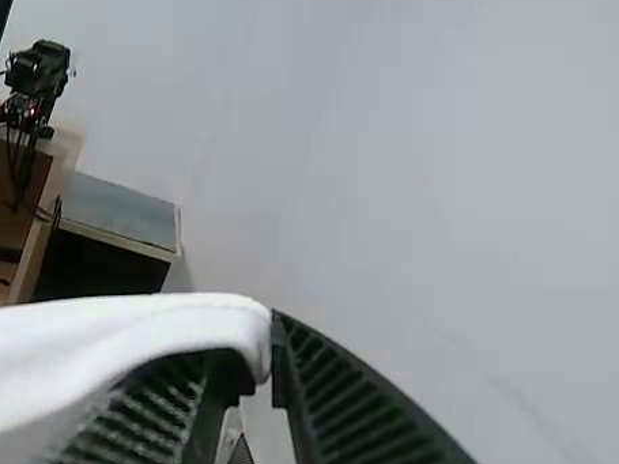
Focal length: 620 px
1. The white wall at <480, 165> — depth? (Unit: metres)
about 0.759 m
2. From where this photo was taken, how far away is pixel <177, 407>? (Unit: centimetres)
about 9.9 cm
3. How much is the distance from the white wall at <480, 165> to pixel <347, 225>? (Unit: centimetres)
about 30.2 cm
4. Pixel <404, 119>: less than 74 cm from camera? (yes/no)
no
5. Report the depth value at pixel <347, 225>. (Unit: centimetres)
about 101.3 cm
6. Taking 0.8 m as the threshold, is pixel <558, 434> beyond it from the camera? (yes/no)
no
